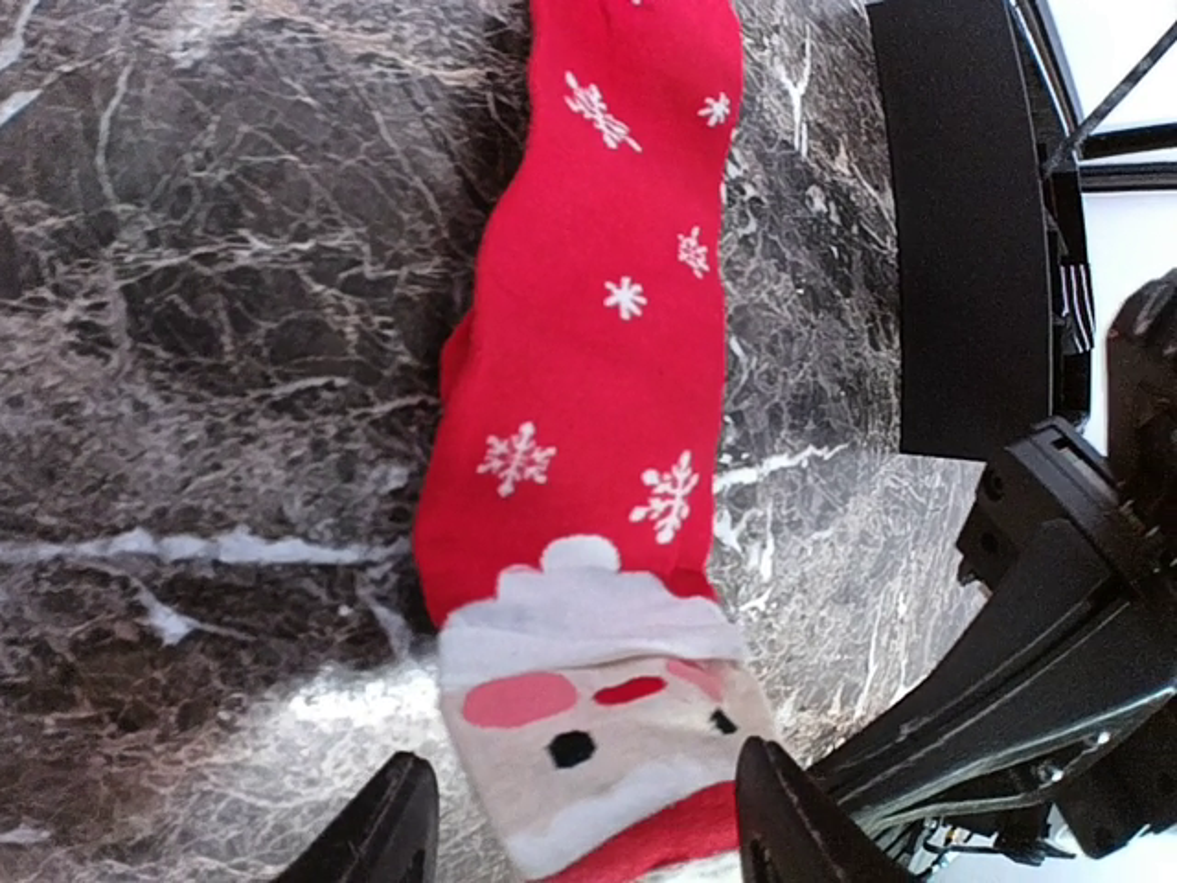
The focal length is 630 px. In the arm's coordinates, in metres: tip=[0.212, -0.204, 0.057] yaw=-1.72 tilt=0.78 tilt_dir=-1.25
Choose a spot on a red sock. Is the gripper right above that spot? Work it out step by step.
Red sock: at (602, 703)
Spot straight below the gripper: (576, 767)
Error right in the image: about 0.013 m
Error up in the image: about 0.004 m
Image right, in the arm's axes = (cos(yaw), sin(yaw)) = (cos(-1.72), sin(-1.72)) = (-0.149, -0.989)
Image up, in the arm's axes = (-sin(yaw), cos(yaw)) = (0.989, -0.149)
Move = error right * image right + error up * image up = 0.013 * (-0.149, -0.989) + 0.004 * (0.989, -0.149) = (0.002, -0.013) m
Target = tip + move = (0.212, -0.204) + (0.002, -0.013) = (0.214, -0.217) m
Distance to move = sqrt(0.002^2 + (-0.013)^2) = 0.013 m
Lined up (within 0.02 m)? 0.013 < 0.02, so yes
